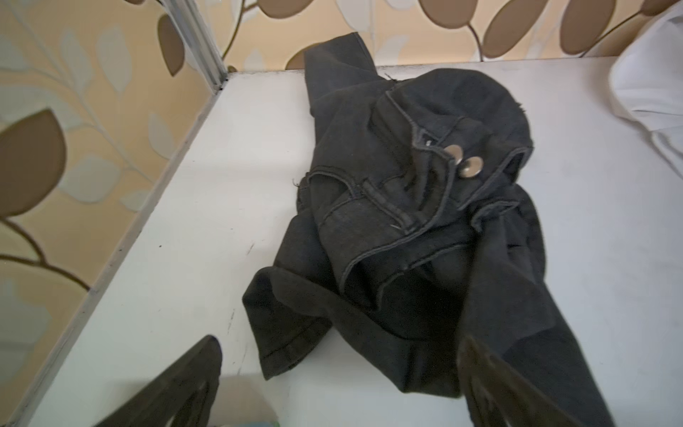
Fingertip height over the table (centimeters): 12.1
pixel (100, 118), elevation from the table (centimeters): 6.6
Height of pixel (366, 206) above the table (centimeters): 6.9
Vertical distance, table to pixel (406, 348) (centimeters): 1.9
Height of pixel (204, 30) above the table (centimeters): 6.0
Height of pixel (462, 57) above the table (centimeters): 0.0
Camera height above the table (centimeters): 22.7
